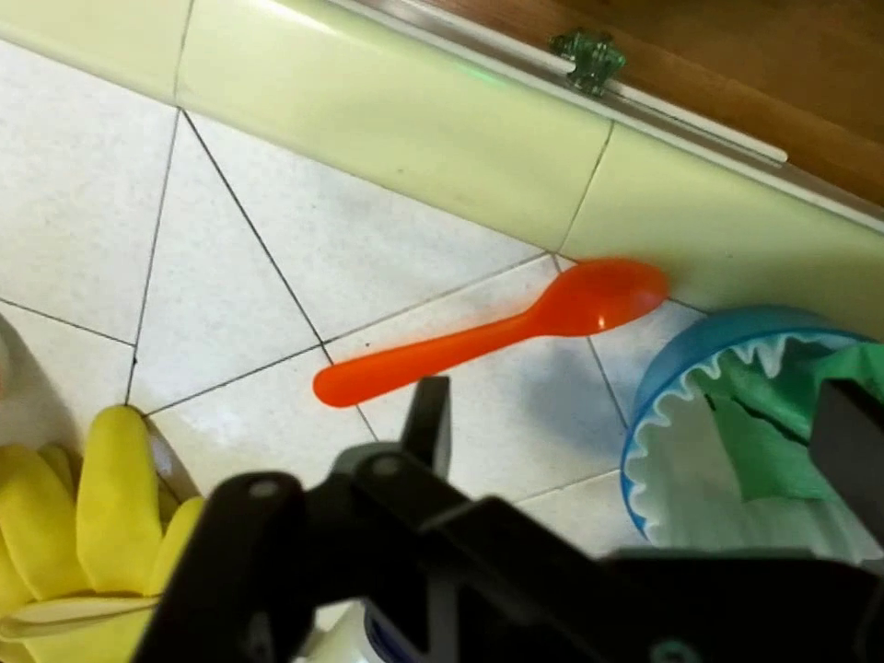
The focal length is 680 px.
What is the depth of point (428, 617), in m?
0.099
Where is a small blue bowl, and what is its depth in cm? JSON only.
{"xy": [676, 357], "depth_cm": 25.4}
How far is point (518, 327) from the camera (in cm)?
28.3
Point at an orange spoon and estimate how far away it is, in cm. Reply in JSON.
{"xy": [498, 342], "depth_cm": 28.6}
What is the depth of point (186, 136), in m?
0.259
